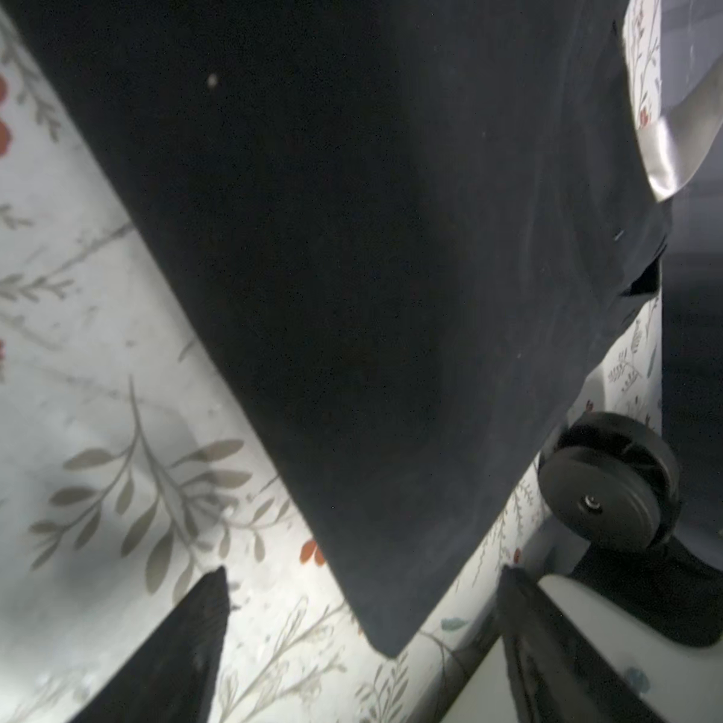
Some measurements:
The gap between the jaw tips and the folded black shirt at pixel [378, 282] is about seven centimetres.
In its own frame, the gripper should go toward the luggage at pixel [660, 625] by fourteen centimetres right and ten centimetres down.
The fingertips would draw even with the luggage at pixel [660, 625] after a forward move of five centimetres.
